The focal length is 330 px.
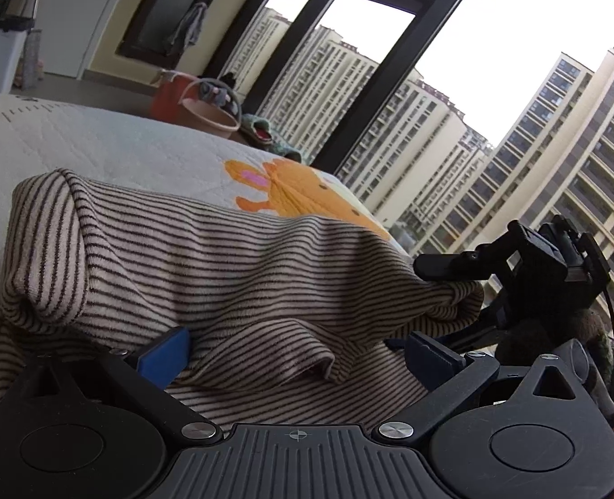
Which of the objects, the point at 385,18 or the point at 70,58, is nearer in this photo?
the point at 385,18

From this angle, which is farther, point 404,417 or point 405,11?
point 405,11

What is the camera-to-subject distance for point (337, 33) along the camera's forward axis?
4.381 feet

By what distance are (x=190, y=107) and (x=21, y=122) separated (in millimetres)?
1342

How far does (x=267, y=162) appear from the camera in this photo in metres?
0.419

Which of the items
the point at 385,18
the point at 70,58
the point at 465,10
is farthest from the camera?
the point at 70,58

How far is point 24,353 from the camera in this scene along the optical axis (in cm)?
9.9

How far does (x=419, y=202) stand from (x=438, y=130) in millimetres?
260

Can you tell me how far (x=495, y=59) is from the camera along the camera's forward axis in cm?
89.7

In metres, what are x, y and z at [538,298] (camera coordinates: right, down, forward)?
(0.170, 0.035, 0.202)

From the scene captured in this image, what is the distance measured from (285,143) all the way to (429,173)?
683mm

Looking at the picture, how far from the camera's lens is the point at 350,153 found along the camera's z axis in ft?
4.052

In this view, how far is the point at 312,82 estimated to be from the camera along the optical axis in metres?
1.417

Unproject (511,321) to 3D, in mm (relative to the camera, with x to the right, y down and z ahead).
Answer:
(164, 57, 229)

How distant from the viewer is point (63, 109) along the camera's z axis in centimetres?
24.1

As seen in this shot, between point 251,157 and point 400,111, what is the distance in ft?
2.976

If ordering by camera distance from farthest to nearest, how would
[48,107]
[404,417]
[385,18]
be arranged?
[385,18]
[48,107]
[404,417]

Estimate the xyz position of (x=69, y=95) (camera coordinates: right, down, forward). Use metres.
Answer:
(-1.256, -0.828, 1.314)

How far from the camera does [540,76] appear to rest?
32.47 inches

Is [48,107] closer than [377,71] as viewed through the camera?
Yes

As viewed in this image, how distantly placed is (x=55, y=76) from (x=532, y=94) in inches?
92.34

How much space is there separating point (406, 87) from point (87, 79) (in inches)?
72.20

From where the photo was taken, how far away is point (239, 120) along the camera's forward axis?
4.876ft
